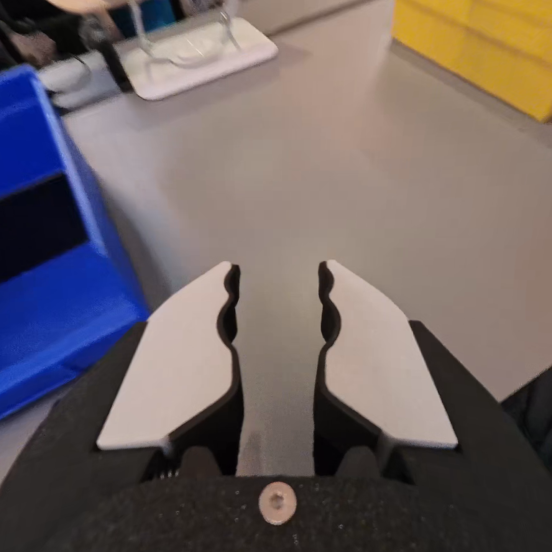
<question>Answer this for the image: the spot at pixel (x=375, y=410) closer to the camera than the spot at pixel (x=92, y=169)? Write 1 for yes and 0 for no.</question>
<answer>1</answer>
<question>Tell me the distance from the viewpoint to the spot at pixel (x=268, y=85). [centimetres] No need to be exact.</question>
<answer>45</answer>
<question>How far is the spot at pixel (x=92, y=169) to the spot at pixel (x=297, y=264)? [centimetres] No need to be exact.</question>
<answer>29</answer>
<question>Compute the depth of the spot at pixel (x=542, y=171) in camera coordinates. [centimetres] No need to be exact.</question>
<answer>30</answer>
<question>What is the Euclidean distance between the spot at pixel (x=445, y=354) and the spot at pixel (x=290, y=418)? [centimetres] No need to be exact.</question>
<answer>16</answer>
